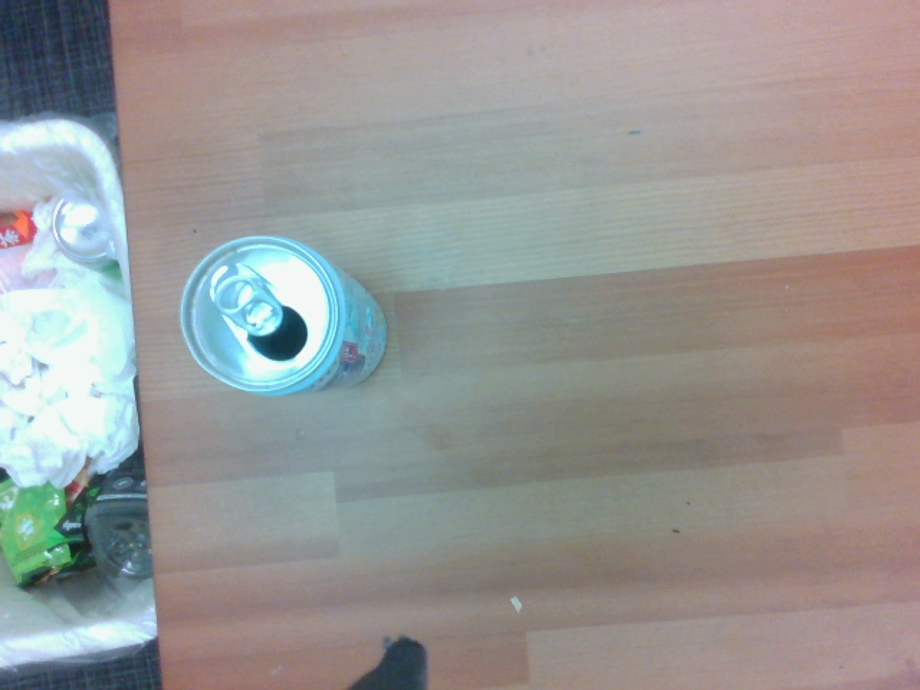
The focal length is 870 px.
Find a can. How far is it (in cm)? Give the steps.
Location: (279, 322)
Edges: (283, 239), (283, 393)
Apparent span = 393 - 239 = 154 px
Real span ≈ 5.3 cm
Depth = focal length * real span / apparent span = 870 * 5.3 / 154 = 29.9 cm
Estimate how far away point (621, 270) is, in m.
0.438
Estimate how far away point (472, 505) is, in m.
0.436
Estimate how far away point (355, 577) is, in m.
0.435
